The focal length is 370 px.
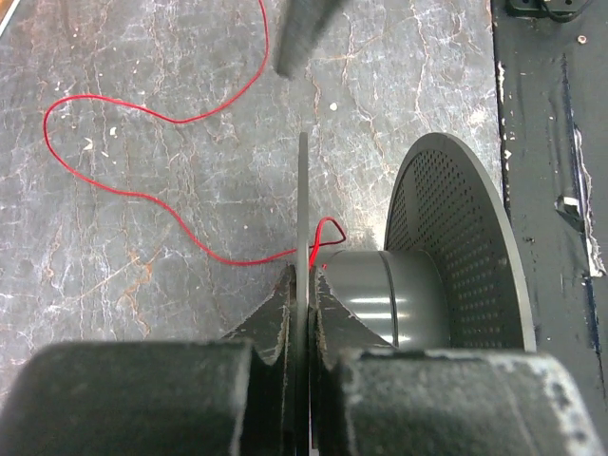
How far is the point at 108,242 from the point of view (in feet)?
1.031

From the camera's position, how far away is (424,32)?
36.0cm

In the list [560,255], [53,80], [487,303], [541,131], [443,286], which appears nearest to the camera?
[487,303]

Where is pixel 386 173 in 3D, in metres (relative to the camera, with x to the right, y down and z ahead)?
(0.067, -0.048, 0.325)

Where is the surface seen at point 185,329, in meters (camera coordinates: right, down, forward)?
(-0.099, 0.080, 0.296)

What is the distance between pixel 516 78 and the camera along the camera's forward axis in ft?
1.132

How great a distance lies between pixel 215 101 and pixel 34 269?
21.2cm

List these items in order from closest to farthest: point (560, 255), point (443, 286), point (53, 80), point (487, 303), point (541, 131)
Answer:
1. point (487, 303)
2. point (443, 286)
3. point (560, 255)
4. point (541, 131)
5. point (53, 80)

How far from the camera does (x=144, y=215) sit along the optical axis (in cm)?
32.0

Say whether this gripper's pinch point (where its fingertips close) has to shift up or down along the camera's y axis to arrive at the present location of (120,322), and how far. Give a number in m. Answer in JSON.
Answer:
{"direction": "down", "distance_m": 0.056}

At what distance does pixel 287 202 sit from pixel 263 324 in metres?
0.235

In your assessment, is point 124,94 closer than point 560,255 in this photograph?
No

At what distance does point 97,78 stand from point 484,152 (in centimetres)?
36.7

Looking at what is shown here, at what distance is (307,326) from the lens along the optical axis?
0.095 metres

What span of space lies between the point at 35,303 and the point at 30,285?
0.016m

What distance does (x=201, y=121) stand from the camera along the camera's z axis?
34.0 cm

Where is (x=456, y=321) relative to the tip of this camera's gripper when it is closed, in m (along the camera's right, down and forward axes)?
(0.067, 0.021, 0.014)

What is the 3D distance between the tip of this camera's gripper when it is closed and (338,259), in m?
0.048

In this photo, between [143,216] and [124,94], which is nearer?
[143,216]

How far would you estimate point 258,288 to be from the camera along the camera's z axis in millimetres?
303

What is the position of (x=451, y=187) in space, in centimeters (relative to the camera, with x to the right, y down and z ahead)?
(6.3, -1.8, 16.5)

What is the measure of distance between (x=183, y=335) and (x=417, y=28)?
0.355 metres

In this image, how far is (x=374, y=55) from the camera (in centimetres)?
35.4

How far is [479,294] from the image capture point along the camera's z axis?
0.144 m

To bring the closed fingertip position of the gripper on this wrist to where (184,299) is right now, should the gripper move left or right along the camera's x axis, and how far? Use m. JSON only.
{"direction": "left", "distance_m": 0.099}

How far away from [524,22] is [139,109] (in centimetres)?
38.0

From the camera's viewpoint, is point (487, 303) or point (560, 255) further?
point (560, 255)
